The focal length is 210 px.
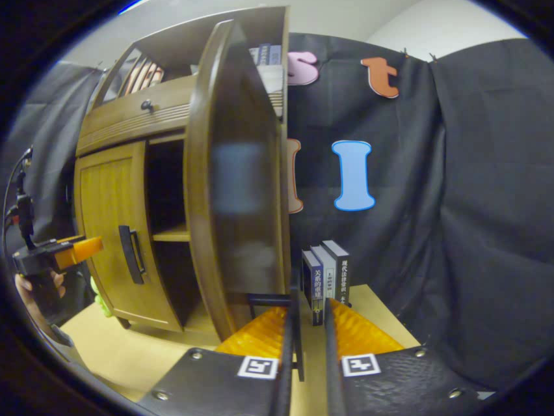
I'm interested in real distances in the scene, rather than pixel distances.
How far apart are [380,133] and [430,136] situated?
0.295 m

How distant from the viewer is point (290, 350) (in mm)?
69

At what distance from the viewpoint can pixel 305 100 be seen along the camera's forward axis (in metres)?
0.773

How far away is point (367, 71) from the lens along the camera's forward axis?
754mm

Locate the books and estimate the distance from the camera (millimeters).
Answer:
[328, 277], 503 millimeters

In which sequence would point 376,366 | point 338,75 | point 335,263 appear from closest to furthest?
point 376,366 → point 335,263 → point 338,75

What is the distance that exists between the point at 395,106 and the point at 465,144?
409mm

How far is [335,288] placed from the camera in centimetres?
50.8

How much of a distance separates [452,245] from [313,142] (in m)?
0.851

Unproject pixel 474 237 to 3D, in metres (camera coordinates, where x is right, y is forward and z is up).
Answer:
(0.847, 0.590, -0.142)

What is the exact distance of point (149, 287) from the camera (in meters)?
0.399

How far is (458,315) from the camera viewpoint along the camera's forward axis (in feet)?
1.913

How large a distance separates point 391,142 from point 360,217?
0.421 m

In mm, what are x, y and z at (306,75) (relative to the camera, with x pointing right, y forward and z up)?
(106, 765, 687)

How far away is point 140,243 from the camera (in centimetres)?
38.6

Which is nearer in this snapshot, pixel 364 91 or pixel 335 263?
pixel 335 263

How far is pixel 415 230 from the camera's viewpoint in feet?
2.782

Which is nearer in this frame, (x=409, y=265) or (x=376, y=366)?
(x=376, y=366)
